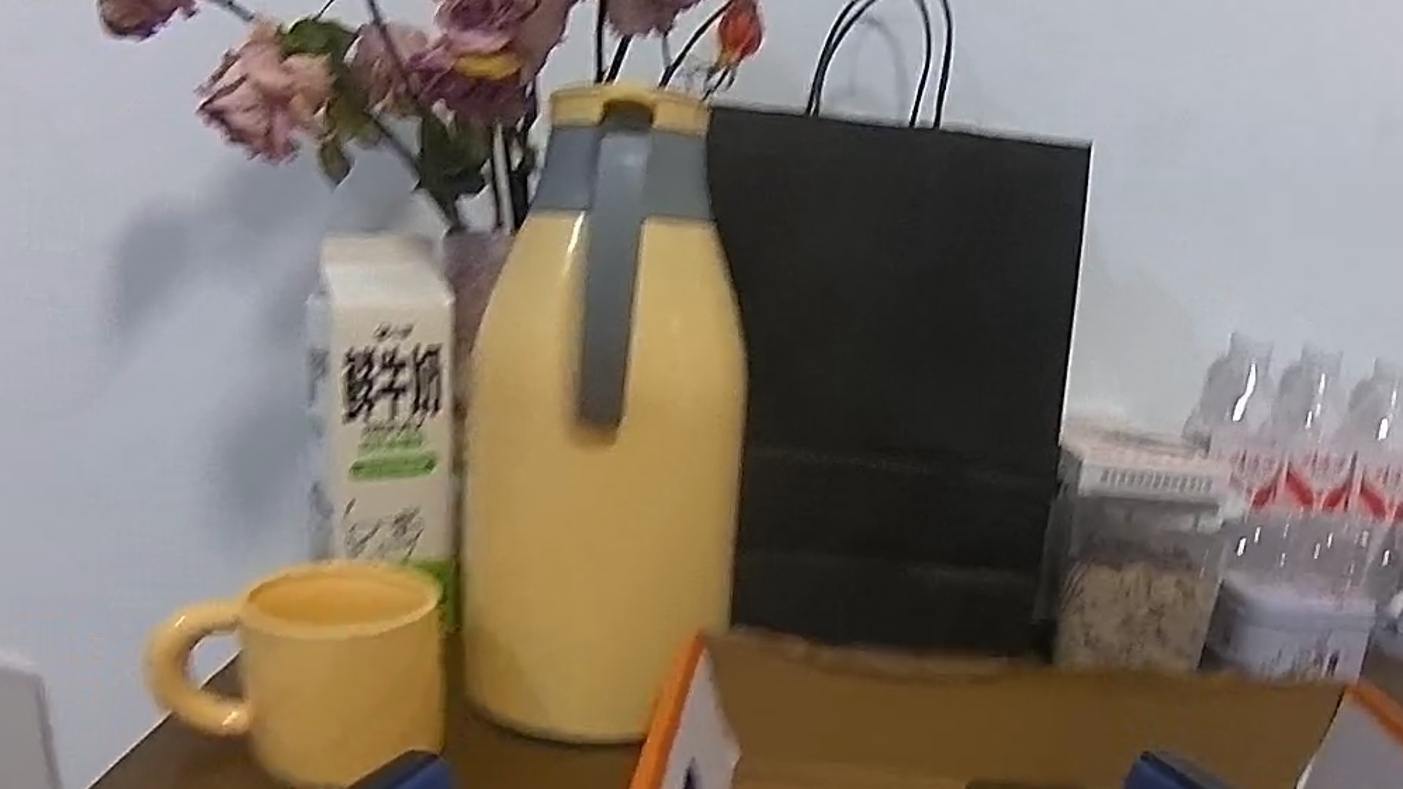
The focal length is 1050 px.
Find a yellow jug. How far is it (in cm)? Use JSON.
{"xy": [609, 462], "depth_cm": 46.8}
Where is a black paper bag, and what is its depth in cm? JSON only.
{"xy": [897, 391], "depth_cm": 61.6}
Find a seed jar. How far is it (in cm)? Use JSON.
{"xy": [1136, 574], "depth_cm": 62.3}
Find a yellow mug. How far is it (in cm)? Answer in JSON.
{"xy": [335, 674], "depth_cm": 40.9}
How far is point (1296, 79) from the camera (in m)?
0.674
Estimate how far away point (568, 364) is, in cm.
45.5
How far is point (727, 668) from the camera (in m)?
0.469
